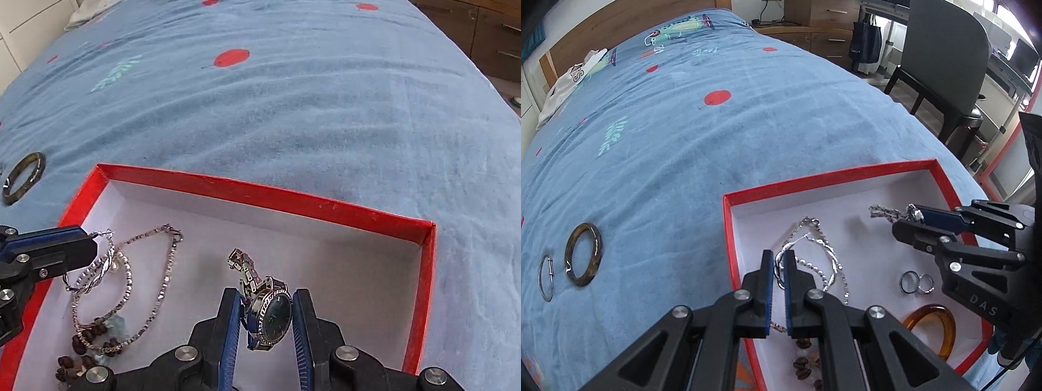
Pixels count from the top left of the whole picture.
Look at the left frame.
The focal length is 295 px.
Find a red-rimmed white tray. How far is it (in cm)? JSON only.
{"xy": [267, 192], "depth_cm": 13.6}
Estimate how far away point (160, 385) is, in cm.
6.1
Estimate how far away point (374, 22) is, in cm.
35.0
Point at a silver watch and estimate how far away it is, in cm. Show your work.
Location: (272, 311)
Opposite edges: (242, 302), (289, 291)
Size in the image = sqrt((289 - 242)**2 + (302 - 291)**2) = 48 px
Real size ~ 1.9 cm
Distance = focal length * real size / size in the image = 295 * 1.9 / 48 = 11.7 cm
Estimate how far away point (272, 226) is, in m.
0.158
